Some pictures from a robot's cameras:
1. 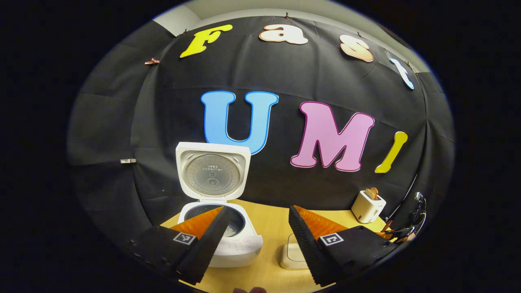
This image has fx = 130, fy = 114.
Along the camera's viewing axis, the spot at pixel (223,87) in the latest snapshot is 49.0 cm out.
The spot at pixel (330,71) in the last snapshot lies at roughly 39.5 cm from the camera.
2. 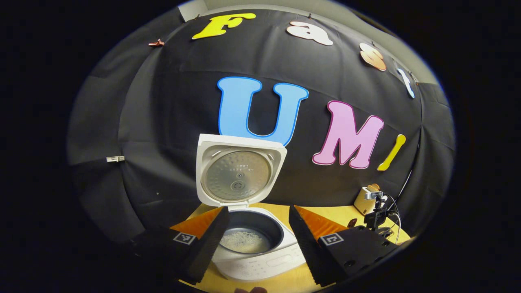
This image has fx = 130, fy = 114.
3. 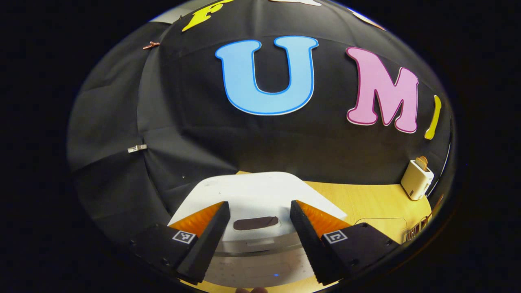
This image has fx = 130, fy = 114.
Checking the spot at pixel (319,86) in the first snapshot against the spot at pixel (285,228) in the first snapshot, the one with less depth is the spot at pixel (319,86) in the first snapshot.
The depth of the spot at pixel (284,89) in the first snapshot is 45.8 cm.
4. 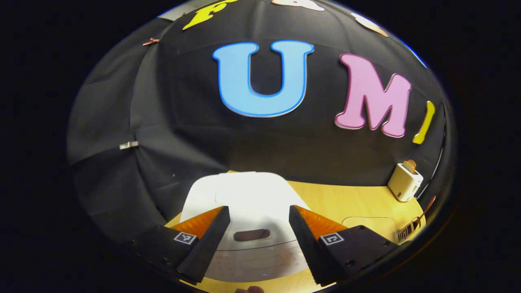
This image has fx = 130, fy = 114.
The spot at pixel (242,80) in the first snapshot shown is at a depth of 47.3 cm.
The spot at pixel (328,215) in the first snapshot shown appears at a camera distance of 60.1 cm.
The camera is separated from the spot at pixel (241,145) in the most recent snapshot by 53.0 cm.
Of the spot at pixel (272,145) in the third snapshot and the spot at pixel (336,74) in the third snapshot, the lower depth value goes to the spot at pixel (336,74) in the third snapshot.
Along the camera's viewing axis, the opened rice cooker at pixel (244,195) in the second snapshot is 39.3 cm out.
